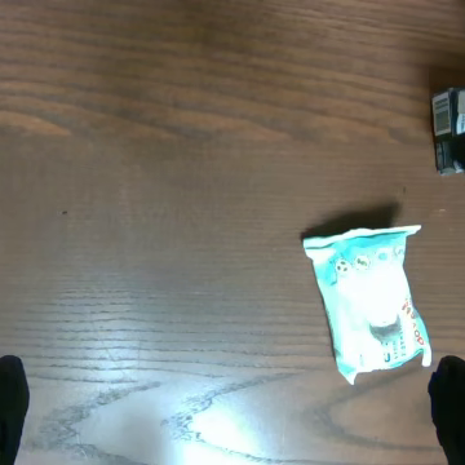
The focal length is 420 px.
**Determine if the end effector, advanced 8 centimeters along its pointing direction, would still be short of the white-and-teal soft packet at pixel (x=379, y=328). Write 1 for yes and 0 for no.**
1

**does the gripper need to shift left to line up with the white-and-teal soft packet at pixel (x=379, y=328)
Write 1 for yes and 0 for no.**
0

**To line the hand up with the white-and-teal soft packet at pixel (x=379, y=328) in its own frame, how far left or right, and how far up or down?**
right 11.8 centimeters, then down 13.4 centimeters

